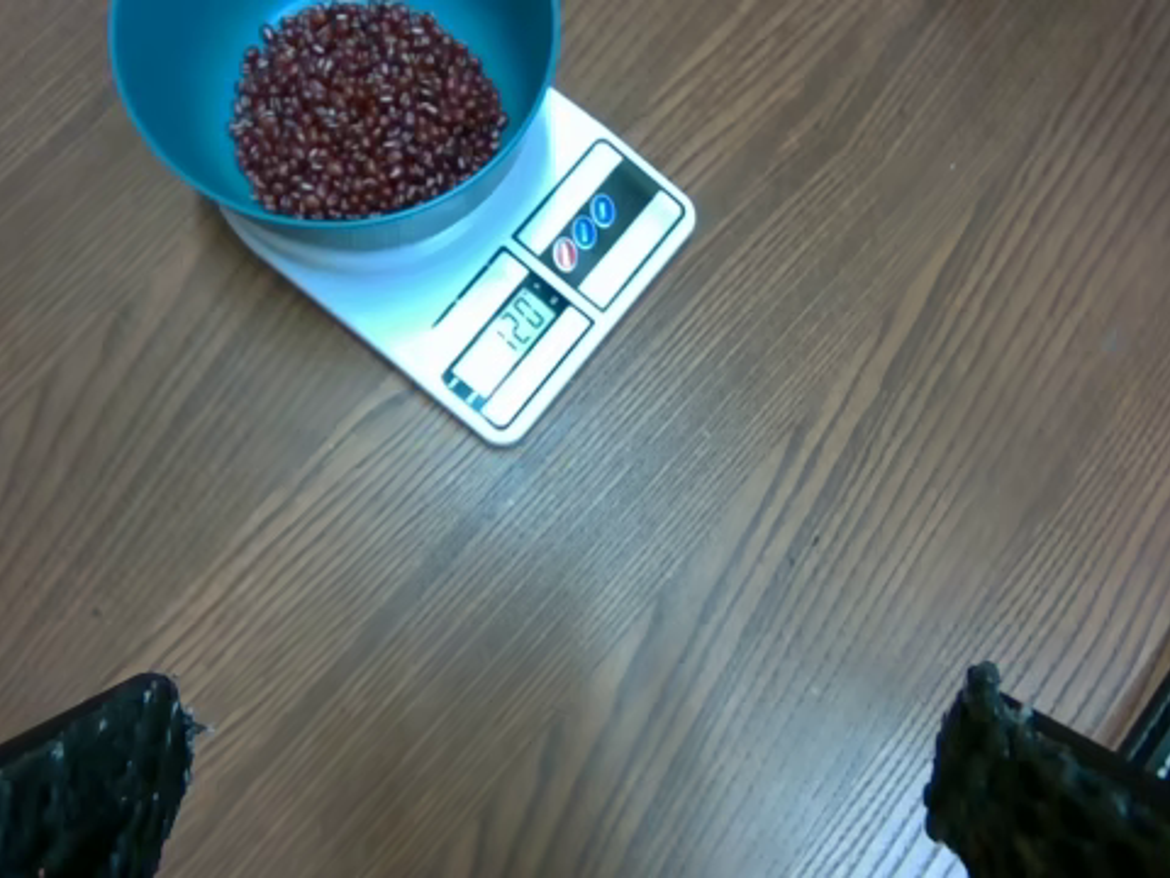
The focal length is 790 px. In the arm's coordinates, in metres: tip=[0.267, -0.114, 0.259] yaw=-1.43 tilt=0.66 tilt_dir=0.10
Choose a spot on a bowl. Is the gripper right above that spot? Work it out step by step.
Bowl: pixel (154, 120)
Where the gripper would land: (549, 635)
Error right in the image ≈ -0.152 m
Error up in the image ≈ 0.188 m
Image right, in the arm's axes = (cos(yaw), sin(yaw)) = (cos(-1.43), sin(-1.43)) = (0.140, -0.990)
Image up, in the arm's axes = (-sin(yaw), cos(yaw)) = (0.990, 0.140)
Move = error right × image right + error up × image up = -0.152 × (0.140, -0.990) + 0.188 × (0.990, 0.140) = (0.165, 0.177) m
New position = tip + move = (0.267, -0.114) + (0.165, 0.177) = (0.432, 0.063) m
Distance to move = √(0.165² + 0.177²) = 0.242 m
Lined up (within 0.02 m)? 0.242 ≥ 0.02, so no
